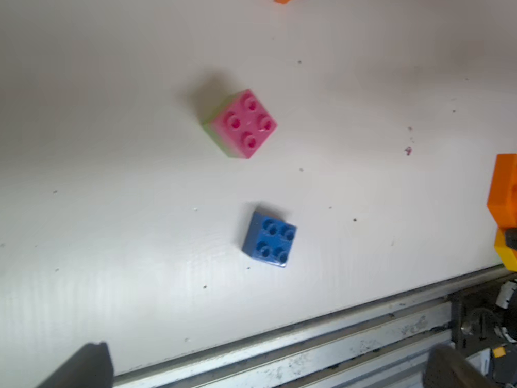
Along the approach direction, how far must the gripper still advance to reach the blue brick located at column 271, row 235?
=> About 14.4 cm.
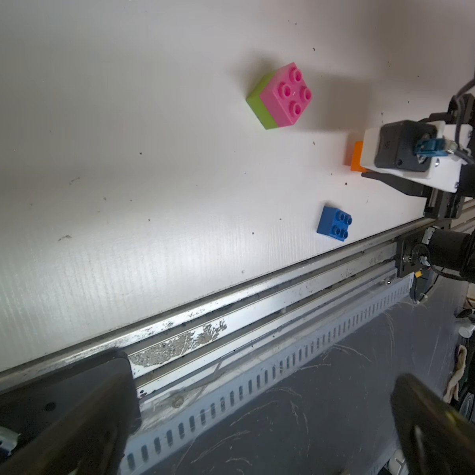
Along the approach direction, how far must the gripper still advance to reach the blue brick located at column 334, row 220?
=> About 21.6 cm.
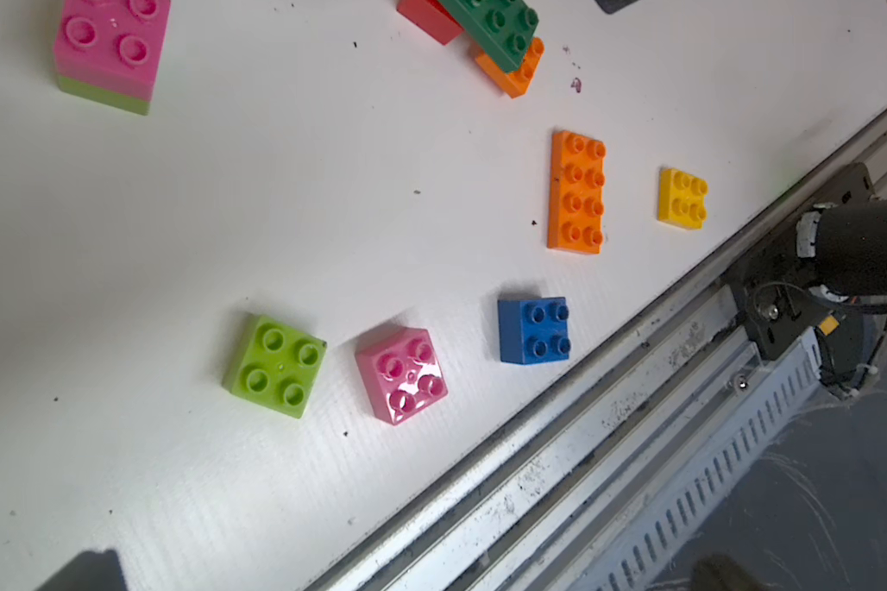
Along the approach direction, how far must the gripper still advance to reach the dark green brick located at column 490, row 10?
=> About 24.2 cm.
